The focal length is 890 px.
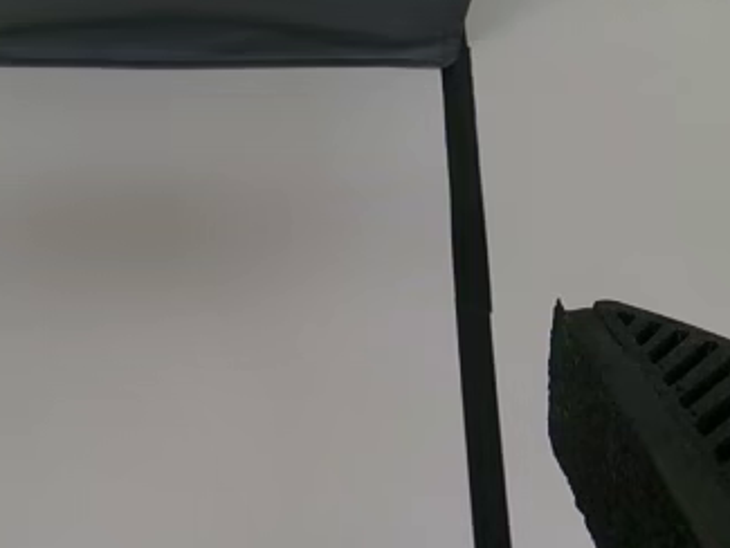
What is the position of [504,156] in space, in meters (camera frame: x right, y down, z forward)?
(0.080, -0.068, 0.518)

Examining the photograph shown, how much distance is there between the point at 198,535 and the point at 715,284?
306mm

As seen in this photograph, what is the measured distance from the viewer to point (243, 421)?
436 mm

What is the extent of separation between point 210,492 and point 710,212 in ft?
1.052

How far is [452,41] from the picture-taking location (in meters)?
0.531

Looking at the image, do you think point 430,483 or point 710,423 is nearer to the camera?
point 710,423

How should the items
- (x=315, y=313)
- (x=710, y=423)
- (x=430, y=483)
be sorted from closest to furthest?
1. (x=710, y=423)
2. (x=430, y=483)
3. (x=315, y=313)

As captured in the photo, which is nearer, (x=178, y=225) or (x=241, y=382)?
(x=241, y=382)

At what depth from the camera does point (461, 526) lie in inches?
16.71

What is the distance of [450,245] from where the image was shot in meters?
0.489

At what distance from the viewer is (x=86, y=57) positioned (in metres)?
0.509

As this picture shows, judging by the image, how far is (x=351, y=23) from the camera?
0.505 metres

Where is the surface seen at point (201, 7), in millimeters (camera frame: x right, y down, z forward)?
(-90, -146, 481)

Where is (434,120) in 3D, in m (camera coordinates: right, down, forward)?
(0.041, -0.091, 0.524)

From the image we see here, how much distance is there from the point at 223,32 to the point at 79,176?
0.116 metres

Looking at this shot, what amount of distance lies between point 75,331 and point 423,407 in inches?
7.17

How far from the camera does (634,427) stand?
90 mm

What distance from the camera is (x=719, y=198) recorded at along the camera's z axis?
1.704 feet

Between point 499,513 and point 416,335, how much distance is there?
98mm

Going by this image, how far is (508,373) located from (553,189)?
11.7cm

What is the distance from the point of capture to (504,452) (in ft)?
1.451

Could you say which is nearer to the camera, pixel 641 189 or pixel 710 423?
pixel 710 423

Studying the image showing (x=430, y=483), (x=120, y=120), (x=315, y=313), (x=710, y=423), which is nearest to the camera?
(x=710, y=423)
